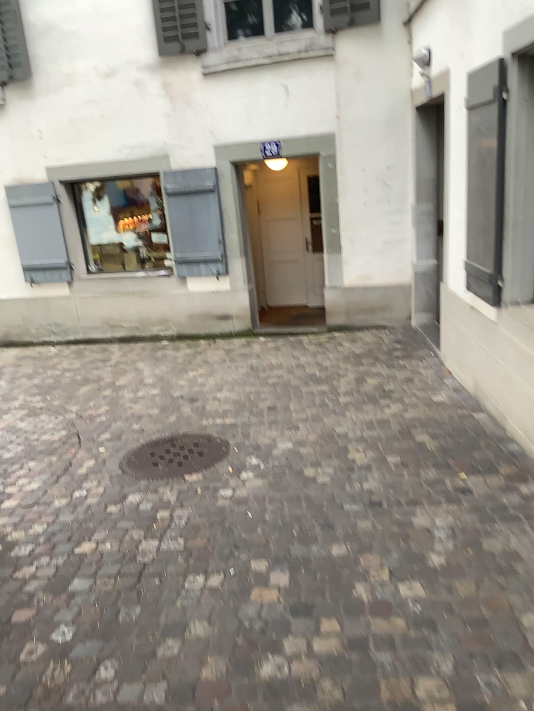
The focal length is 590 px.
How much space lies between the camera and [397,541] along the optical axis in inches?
103

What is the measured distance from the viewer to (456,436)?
3.64 meters

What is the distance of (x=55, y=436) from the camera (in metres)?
4.52

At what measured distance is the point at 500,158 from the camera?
3.50 m

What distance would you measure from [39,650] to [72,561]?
595 millimetres

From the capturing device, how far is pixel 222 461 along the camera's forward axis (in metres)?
3.70

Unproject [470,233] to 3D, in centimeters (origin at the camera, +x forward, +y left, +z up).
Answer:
(406, -140, 79)

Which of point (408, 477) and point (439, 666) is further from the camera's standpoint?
point (408, 477)

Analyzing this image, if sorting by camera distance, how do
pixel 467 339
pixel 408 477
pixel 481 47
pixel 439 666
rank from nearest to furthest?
pixel 439 666 < pixel 408 477 < pixel 481 47 < pixel 467 339

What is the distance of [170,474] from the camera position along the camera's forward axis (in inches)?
142

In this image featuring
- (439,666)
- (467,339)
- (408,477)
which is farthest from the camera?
(467,339)

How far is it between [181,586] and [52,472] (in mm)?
1728

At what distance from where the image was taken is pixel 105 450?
4.13 meters

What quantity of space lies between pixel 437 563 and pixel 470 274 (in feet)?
7.54

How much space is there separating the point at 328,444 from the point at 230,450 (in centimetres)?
63

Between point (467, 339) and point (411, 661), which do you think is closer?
point (411, 661)

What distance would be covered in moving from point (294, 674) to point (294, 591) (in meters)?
0.43

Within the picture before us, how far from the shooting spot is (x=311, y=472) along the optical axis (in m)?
3.40

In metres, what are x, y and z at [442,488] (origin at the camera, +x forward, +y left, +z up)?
(3.03, -0.90, -0.72)

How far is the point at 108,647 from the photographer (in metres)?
2.18

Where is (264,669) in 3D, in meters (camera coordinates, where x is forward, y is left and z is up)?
(1.98, 0.01, -1.08)

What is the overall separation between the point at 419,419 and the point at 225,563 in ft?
6.19
